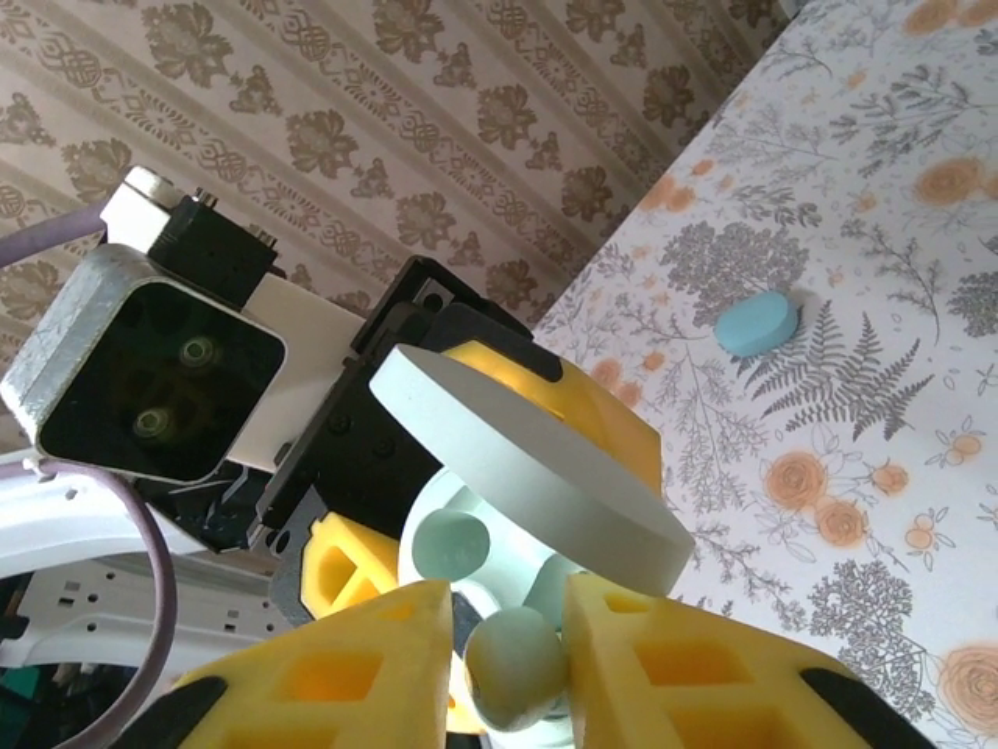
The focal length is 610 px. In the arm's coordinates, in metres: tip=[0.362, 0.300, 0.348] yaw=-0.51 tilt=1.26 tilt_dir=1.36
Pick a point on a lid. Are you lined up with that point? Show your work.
Lid: pixel (527, 464)
Going straight down, the gripper lands at: (511, 606)
Offset right in the image ~ 0.019 m
Offset up in the image ~ 0.009 m
Image right, in the arm's axes = (cos(yaw), sin(yaw)) = (cos(-0.51), sin(-0.51)) = (0.873, -0.488)
Image up, in the arm's axes = (-sin(yaw), cos(yaw)) = (0.488, 0.873)
Move = offset right * image right + offset up * image up = 0.019 * (0.873, -0.488) + 0.009 * (0.488, 0.873) = (0.021, -0.001) m
Target = tip + move = (0.362, 0.300) + (0.021, -0.001) = (0.383, 0.299) m
Distance to move = sqrt(0.021**2 + (-0.001)**2) = 0.021 m
Lined up (within 0.02 m)? 0.021 >= 0.02, so no
